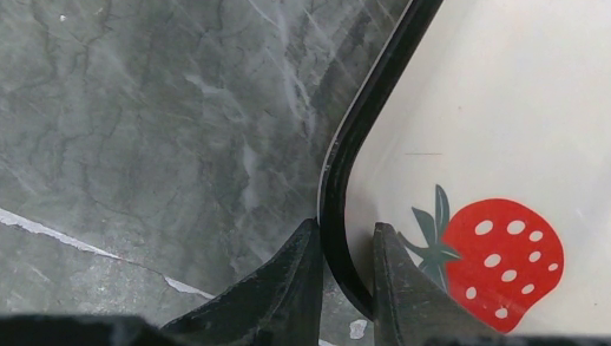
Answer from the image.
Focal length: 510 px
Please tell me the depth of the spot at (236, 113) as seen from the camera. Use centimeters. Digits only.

14.4

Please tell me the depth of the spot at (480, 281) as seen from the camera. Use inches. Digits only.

6.5

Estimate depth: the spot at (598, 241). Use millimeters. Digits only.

171

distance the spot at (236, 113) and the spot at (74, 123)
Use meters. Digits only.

0.040

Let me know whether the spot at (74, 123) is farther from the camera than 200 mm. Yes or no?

No.

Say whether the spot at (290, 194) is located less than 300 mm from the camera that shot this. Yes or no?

Yes.

